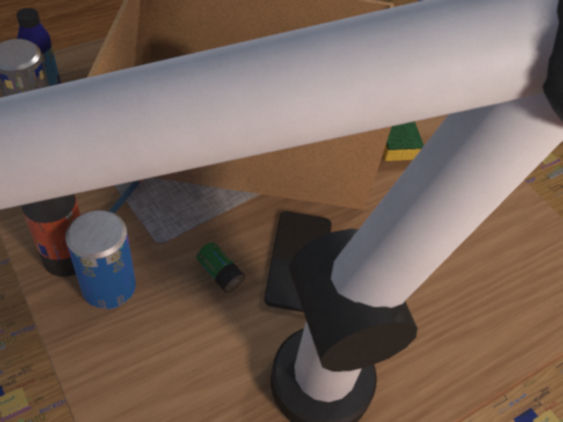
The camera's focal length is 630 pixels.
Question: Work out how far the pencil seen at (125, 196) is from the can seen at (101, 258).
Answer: 201 millimeters

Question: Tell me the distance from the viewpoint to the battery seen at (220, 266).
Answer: 797 millimeters

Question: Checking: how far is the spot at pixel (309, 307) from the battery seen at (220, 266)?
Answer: 248 millimeters

